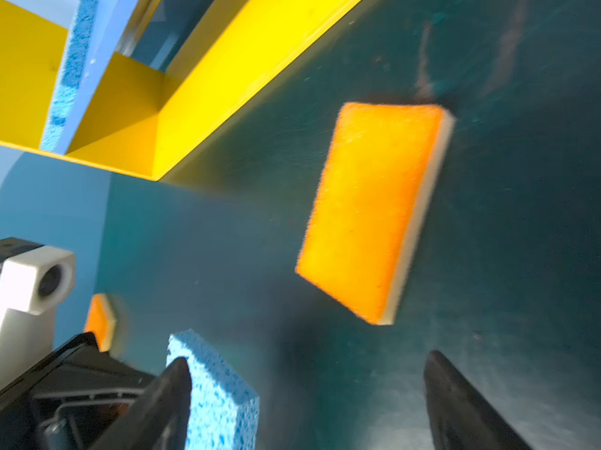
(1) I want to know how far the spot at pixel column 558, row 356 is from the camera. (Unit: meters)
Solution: Maybe 0.133 m.
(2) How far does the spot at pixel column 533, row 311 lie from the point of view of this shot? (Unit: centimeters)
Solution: Roughly 14.0 cm.
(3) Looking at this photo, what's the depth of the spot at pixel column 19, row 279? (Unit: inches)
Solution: It's roughly 7.0 in from the lens.
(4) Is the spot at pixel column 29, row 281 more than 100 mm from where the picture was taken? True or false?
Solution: True.
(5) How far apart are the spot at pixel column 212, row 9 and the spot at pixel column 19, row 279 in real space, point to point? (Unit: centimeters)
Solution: The distance is about 41.4 cm.
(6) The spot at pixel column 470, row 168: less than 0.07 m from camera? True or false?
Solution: False.
